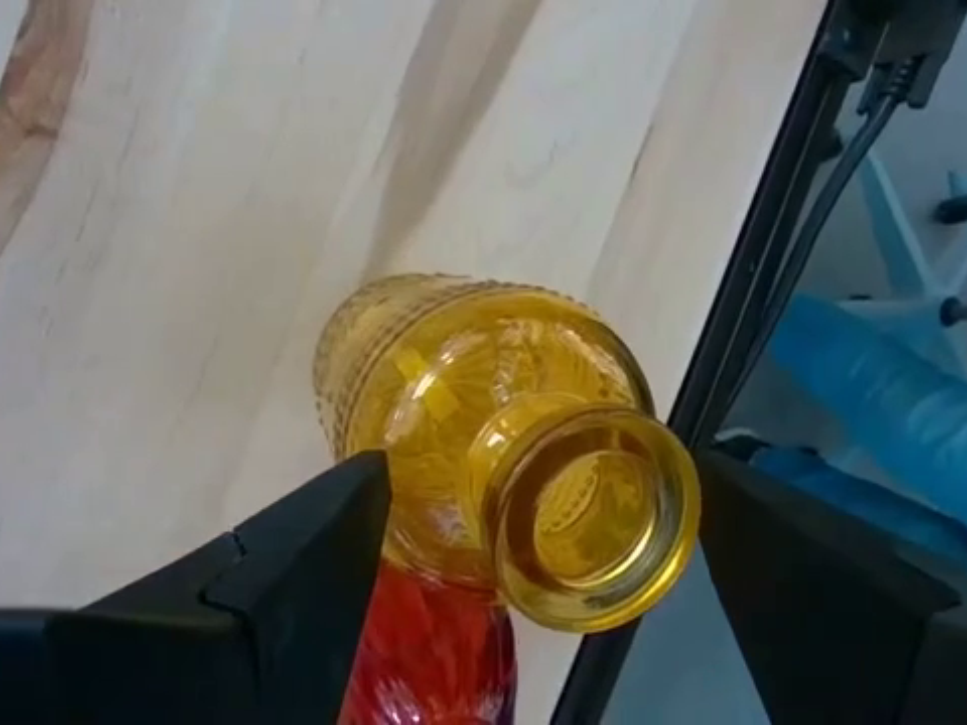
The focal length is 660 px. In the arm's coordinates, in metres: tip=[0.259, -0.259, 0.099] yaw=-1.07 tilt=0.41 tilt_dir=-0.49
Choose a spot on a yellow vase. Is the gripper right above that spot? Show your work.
Yellow vase: at (478, 379)
Spot straight below the gripper: (549, 481)
Offset right in the picture ~ -0.008 m
Offset up in the picture ~ 0.016 m
Picture right, in the arm's axes = (cos(yaw), sin(yaw)) = (cos(-1.07), sin(-1.07)) = (0.480, -0.877)
Picture up, in the arm's axes = (-sin(yaw), cos(yaw)) = (0.877, 0.480)
Move = offset right * picture right + offset up * picture up = -0.008 * (0.480, -0.877) + 0.016 * (0.877, 0.480) = (0.010, 0.015) m
New position = tip + move = (0.259, -0.259) + (0.010, 0.015) = (0.269, -0.244) m
Length of the move = sqrt(0.010**2 + 0.015**2) = 0.018 m
Lined up (within 0.02 m)? 0.018 < 0.02, so yes
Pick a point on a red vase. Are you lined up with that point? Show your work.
Red vase: at (434, 671)
Spot straight below the gripper: (549, 481)
Offset right in the picture ~ -0.010 m
Offset up in the picture ~ -0.056 m
Picture right, in the arm's axes = (cos(yaw), sin(yaw)) = (cos(-1.07), sin(-1.07)) = (0.480, -0.877)
Picture up, in the arm's axes = (-sin(yaw), cos(yaw)) = (0.877, 0.480)
Move = offset right * picture right + offset up * picture up = -0.010 * (0.480, -0.877) + (-0.056) * (0.877, 0.480) = (-0.054, -0.018) m
New position = tip + move = (0.259, -0.259) + (-0.054, -0.018) = (0.205, -0.277) m
Length of the move = sqrt((-0.054)**2 + (-0.018)**2) = 0.057 m
Lined up (within 0.02 m)? 0.057 >= 0.02, so no
